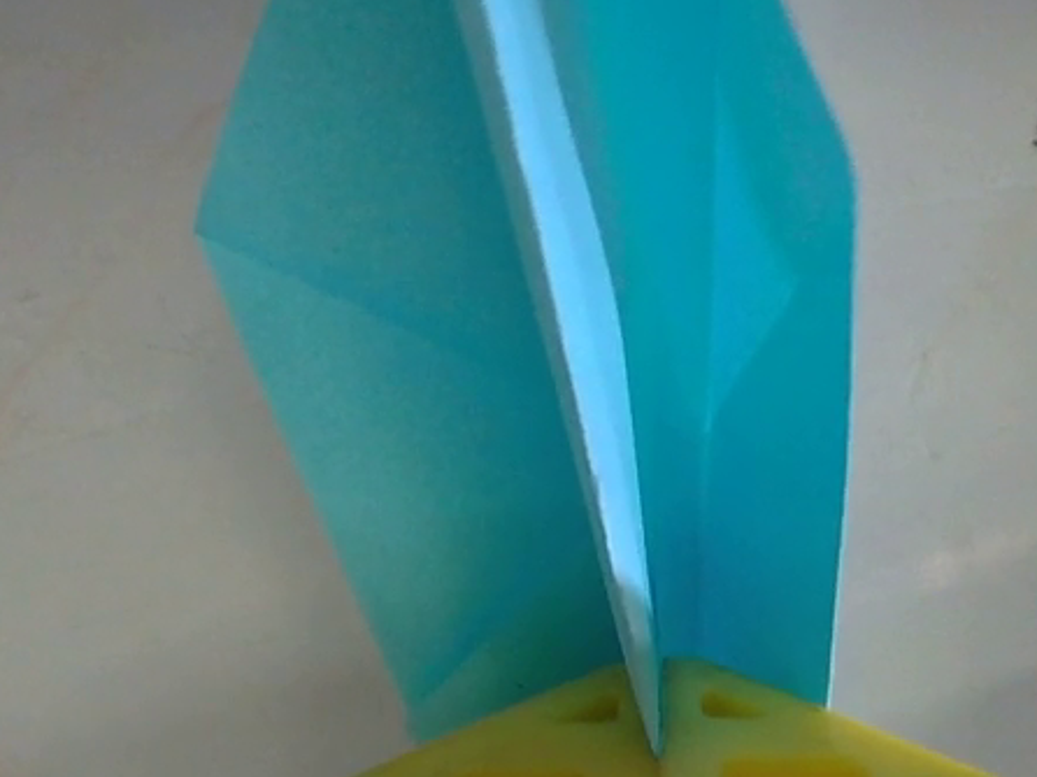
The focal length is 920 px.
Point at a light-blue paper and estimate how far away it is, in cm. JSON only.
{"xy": [528, 215], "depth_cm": 9.9}
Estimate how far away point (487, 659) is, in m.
0.107
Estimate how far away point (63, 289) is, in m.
0.095
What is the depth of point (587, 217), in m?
0.100
